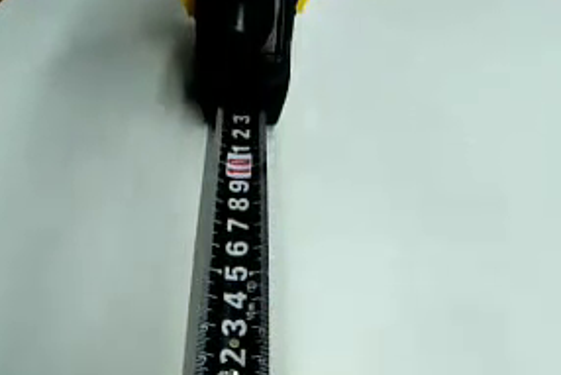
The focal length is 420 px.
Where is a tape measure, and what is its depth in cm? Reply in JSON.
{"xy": [234, 354], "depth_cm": 12.5}
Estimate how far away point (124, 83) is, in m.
0.228
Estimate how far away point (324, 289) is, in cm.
15.5
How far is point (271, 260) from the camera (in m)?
0.162
